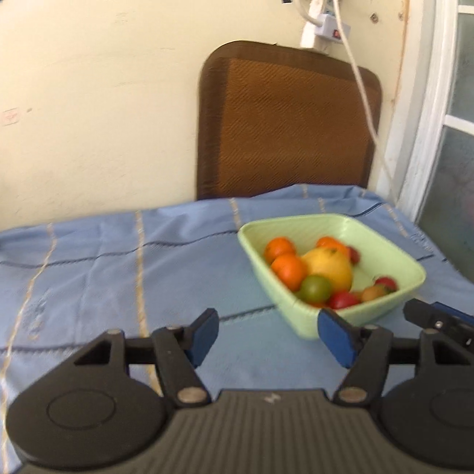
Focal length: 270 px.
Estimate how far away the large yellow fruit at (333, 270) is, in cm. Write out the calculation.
Physical span ≈ 5.5 cm
Edges: (307, 251), (352, 284)
Span in the image = √((352 - 307)² + (284 - 251)²) = 56 px
Depth = focal length · physical span / span in the image = 270 · 5.5 / 56 = 26.5 cm
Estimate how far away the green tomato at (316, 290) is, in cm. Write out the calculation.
Physical span ≈ 2.7 cm
Edges: (302, 282), (329, 297)
Span in the image = √((329 - 302)² + (297 - 282)²) = 31 px
Depth = focal length · physical span / span in the image = 270 · 2.7 / 31 = 23.5 cm
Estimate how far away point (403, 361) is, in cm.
8.7
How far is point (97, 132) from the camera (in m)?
0.315
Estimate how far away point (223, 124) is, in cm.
38.0
